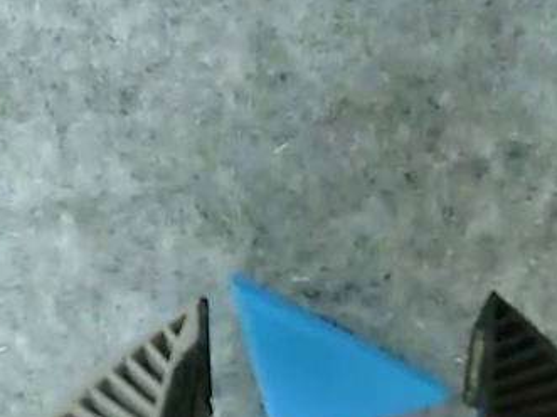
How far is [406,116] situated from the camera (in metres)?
0.14

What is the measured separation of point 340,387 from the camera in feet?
0.45

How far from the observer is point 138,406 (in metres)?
0.10

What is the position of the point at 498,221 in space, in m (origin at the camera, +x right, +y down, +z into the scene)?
(0.043, 0.002, 0.148)

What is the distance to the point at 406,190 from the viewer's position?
146 mm

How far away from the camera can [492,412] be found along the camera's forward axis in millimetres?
98

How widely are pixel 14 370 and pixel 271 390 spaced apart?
48 mm

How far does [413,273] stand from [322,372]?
0.088 ft

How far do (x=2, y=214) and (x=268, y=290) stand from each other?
0.05 metres

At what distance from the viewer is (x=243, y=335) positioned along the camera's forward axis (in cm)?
14.4

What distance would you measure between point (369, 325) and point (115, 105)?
6.3 centimetres

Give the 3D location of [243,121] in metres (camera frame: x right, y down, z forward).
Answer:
(-0.007, -0.016, 0.142)

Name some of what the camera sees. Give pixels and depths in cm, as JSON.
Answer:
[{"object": "light blue triangle", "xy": [330, 367], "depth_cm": 13.6}]

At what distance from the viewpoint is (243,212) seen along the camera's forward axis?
14.3cm

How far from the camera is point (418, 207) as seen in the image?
0.15 m
